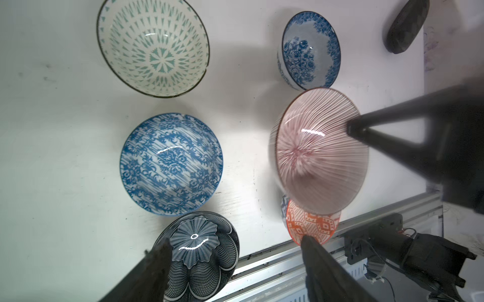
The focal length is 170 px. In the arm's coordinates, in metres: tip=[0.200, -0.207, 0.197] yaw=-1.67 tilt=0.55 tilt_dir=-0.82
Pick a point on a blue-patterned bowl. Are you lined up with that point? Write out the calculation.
Blue-patterned bowl: pixel (200, 234)
Spot straight below the gripper: (196, 178)
Gap right in the image: about 0.006 m
Gap up in the image: about -0.085 m
Image right, in the arm's axes = (cos(yaw), sin(yaw)) = (cos(-1.67), sin(-1.67)) = (-0.099, -0.995)
Image up, in the arm's axes = (-sin(yaw), cos(yaw)) = (0.995, -0.099)
Move = gap right * image right + gap up * image up = 0.006 * (-0.099, -0.995) + (-0.085) * (0.995, -0.099) = (-0.085, 0.002) m
Target = tip + move = (0.200, -0.207) + (-0.085, 0.002) = (0.115, -0.205) m
Length of the move = sqrt((-0.085)^2 + 0.002^2) = 0.085 m
Lined up (within 0.02 m)? 0.085 >= 0.02, so no
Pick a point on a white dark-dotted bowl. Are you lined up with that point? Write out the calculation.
White dark-dotted bowl: pixel (152, 34)
Spot straight below the gripper: (196, 178)
Gap right in the image: about -0.053 m
Gap up in the image: about 0.189 m
Image right, in the arm's axes = (cos(yaw), sin(yaw)) = (cos(-1.67), sin(-1.67)) = (-0.099, -0.995)
Image up, in the arm's axes = (-sin(yaw), cos(yaw)) = (0.995, -0.099)
Move = gap right * image right + gap up * image up = -0.053 * (-0.099, -0.995) + 0.189 * (0.995, -0.099) = (0.193, 0.034) m
Target = tip + move = (0.200, -0.207) + (0.193, 0.034) = (0.393, -0.173) m
Length of the move = sqrt(0.193^2 + 0.034^2) = 0.196 m
Lined up (within 0.02 m)? 0.196 >= 0.02, so no
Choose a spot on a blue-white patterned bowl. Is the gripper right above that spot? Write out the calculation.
Blue-white patterned bowl: pixel (172, 160)
Spot straight below the gripper: (196, 178)
Gap right in the image: about -0.032 m
Gap up in the image: about 0.024 m
Image right, in the arm's axes = (cos(yaw), sin(yaw)) = (cos(-1.67), sin(-1.67)) = (-0.099, -0.995)
Image up, in the arm's axes = (-sin(yaw), cos(yaw)) = (0.995, -0.099)
Move = gap right * image right + gap up * image up = -0.032 * (-0.099, -0.995) + 0.024 * (0.995, -0.099) = (0.027, 0.029) m
Target = tip + move = (0.200, -0.207) + (0.027, 0.029) = (0.227, -0.178) m
Length of the move = sqrt(0.027^2 + 0.029^2) = 0.040 m
Lined up (within 0.02 m)? 0.040 >= 0.02, so no
